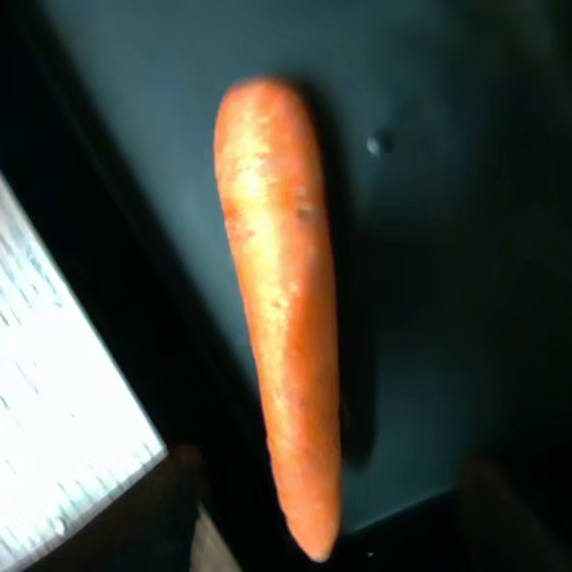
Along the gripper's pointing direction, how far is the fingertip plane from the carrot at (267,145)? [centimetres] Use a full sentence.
The approach-axis offset between the TCP and the carrot at (267,145) is 7.6 centimetres.
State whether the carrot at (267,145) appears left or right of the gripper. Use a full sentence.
To line up with the carrot at (267,145), the gripper must shift left.
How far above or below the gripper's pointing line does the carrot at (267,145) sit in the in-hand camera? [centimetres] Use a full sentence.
In tool coordinates, the vertical delta from the gripper's pointing axis to the carrot at (267,145) is 4.4 centimetres up.
